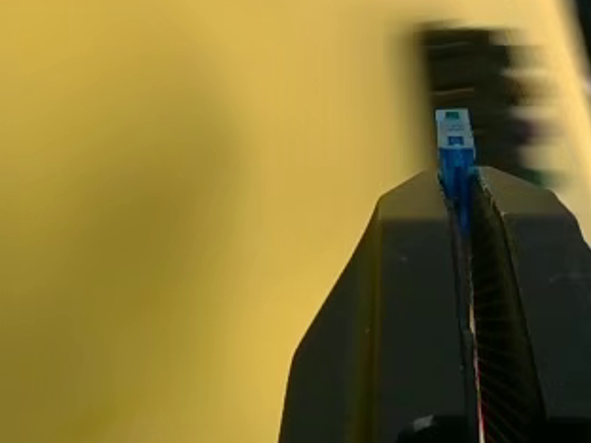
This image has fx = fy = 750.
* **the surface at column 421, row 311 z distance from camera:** 6.6 cm.
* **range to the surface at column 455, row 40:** 26.7 cm.
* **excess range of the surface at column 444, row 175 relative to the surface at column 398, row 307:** 2.6 cm.
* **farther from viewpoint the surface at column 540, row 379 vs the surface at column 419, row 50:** The surface at column 419, row 50.
